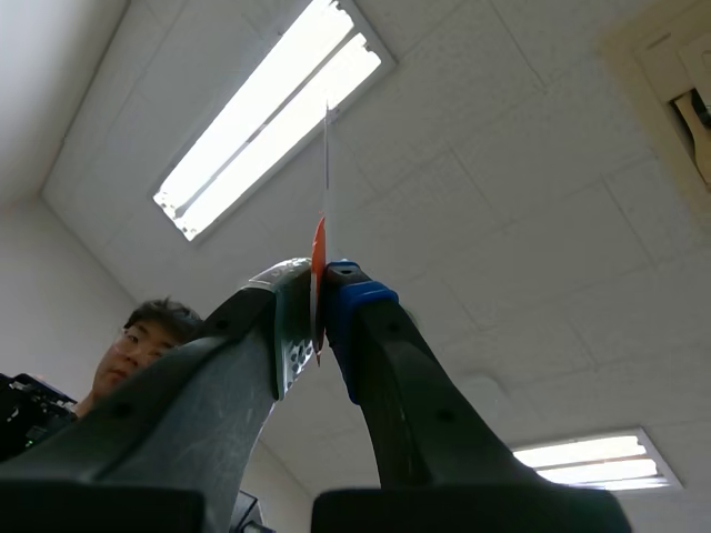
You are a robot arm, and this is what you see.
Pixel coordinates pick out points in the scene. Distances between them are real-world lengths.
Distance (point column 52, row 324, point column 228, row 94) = 1.45 metres
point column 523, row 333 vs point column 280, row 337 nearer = point column 280, row 337
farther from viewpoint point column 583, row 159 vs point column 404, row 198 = point column 404, row 198
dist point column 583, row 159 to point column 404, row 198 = 0.52 metres
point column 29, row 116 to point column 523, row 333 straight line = 1.94 metres
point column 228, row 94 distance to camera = 1.43 metres
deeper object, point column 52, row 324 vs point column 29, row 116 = point column 52, row 324
